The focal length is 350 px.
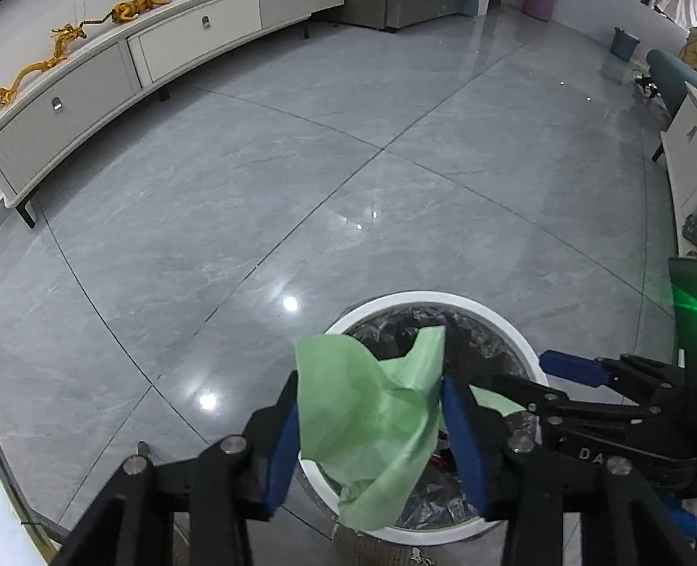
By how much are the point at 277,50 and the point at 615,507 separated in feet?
5.808

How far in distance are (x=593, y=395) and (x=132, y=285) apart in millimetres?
994

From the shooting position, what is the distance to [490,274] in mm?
662

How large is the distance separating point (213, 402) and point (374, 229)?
0.471 m

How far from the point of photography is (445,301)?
0.337 meters

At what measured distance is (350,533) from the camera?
392 mm

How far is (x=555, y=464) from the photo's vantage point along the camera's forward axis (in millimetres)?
68

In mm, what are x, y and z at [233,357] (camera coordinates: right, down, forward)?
(-207, 132, 584)

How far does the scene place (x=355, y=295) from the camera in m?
0.645

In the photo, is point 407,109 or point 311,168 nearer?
point 311,168

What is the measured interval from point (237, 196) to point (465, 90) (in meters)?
0.925

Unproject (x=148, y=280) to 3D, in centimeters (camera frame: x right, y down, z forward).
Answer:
(-44.7, -0.7, 67.8)

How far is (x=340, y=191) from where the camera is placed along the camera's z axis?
79.2cm

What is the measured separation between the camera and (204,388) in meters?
0.554

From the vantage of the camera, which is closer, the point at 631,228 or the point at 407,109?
the point at 631,228

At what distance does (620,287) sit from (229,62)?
171.0 centimetres

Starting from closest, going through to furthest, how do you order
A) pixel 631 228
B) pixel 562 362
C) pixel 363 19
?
pixel 562 362 → pixel 631 228 → pixel 363 19

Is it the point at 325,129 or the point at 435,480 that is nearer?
the point at 435,480

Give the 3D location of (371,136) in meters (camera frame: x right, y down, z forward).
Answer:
(0.059, -0.414, 0.915)

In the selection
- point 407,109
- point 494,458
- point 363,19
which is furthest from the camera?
point 363,19

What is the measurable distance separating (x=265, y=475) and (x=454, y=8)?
2603mm

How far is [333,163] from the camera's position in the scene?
0.851 metres

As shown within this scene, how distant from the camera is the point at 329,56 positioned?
1272mm
